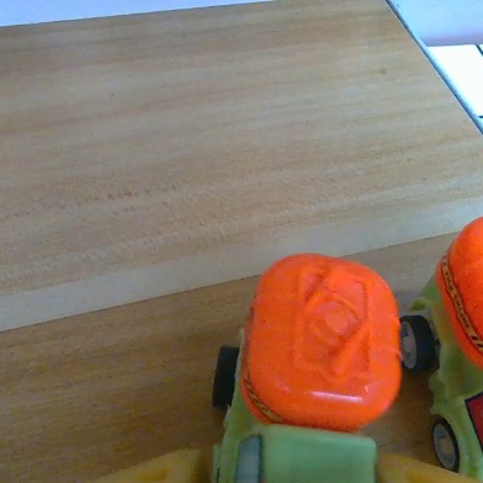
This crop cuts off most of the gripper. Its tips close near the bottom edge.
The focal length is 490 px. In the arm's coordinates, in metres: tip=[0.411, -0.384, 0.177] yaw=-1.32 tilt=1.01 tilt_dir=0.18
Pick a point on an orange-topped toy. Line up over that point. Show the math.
Orange-topped toy: at (320, 351)
Where the gripper would land: (285, 475)
Offset right in the image ≈ 0.001 m
Offset up in the image ≈ 0.012 m
Image right, in the arm's axes = (cos(yaw), sin(yaw)) = (cos(-1.32), sin(-1.32)) = (0.248, -0.969)
Image up, in the arm's axes = (-sin(yaw), cos(yaw)) = (0.969, 0.248)
Move = offset right · image right + offset up · image up = 0.001 · (0.248, -0.969) + 0.012 · (0.969, 0.248) = (0.012, 0.002) m
New position = tip + move = (0.411, -0.384) + (0.012, 0.002) = (0.423, -0.382) m
Length of the move = √(0.012² + 0.002²) = 0.012 m
Lined up before moving (within 0.02 m)? 0.012 < 0.02, so yes
